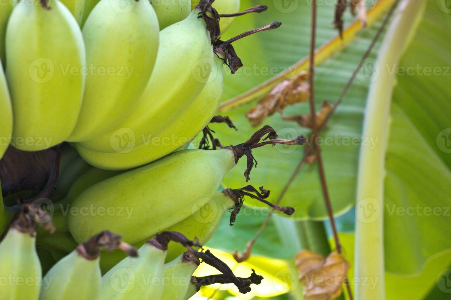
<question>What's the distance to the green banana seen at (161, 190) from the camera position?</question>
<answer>317mm</answer>
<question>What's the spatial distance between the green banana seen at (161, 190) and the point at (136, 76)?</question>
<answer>67mm</answer>
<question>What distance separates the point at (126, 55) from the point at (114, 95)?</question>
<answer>22mm</answer>
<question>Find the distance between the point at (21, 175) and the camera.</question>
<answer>330mm</answer>
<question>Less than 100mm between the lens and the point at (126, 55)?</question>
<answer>no</answer>
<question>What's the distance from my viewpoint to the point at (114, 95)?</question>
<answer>292mm</answer>
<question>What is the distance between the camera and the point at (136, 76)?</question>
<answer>289mm</answer>
